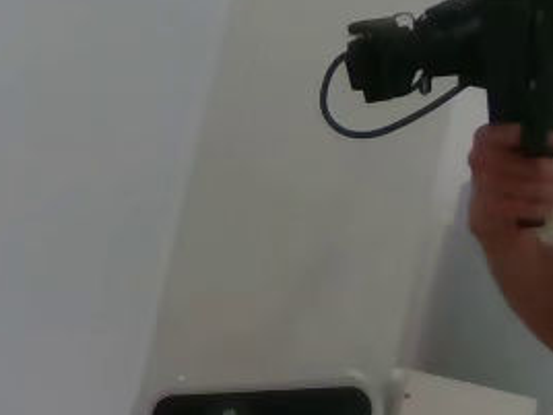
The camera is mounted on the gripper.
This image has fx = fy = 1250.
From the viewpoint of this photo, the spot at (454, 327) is 217.6cm away.
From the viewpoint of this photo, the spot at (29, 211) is 87.4cm away.
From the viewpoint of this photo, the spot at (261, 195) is 194.4cm away.
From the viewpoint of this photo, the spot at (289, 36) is 200.8cm away.
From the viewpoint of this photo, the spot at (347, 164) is 196.5cm away.
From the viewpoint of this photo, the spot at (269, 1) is 201.8cm away.
